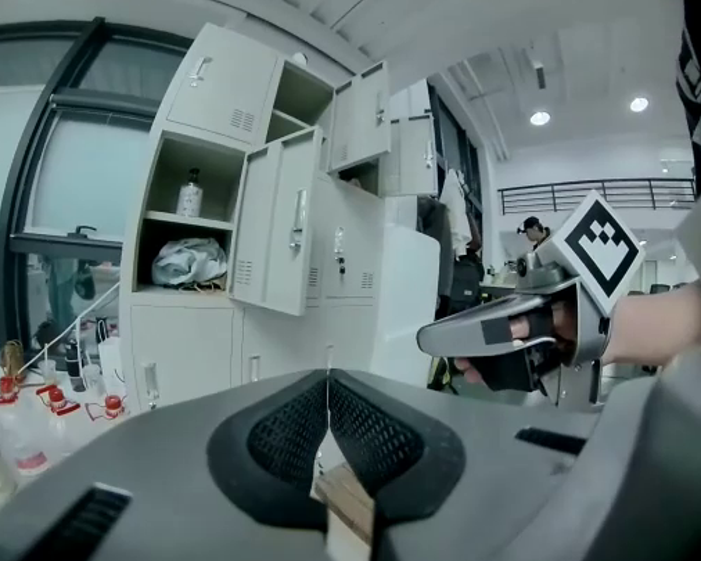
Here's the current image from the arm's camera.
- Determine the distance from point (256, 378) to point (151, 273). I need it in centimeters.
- About 48.7 cm.
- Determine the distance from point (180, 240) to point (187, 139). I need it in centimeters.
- About 34.7 cm.
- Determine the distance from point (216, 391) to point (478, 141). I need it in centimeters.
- About 705.0 cm.
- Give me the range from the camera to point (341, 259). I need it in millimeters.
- About 769 mm.
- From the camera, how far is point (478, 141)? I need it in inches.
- About 184.3 in.
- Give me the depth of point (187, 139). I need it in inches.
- About 15.7 in.
